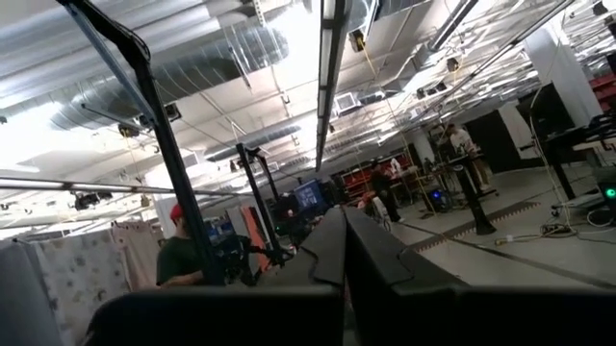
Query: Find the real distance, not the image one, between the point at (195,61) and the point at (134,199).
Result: 10.2 feet
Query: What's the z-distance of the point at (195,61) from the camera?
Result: 8.6 feet
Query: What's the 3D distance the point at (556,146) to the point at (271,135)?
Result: 12.1 feet
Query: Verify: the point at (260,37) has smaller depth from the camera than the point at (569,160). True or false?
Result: true
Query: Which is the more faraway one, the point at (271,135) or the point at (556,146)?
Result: the point at (271,135)
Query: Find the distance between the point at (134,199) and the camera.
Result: 15.8 feet
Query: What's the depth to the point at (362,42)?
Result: 11.4 feet
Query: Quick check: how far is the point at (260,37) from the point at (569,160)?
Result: 12.1 feet
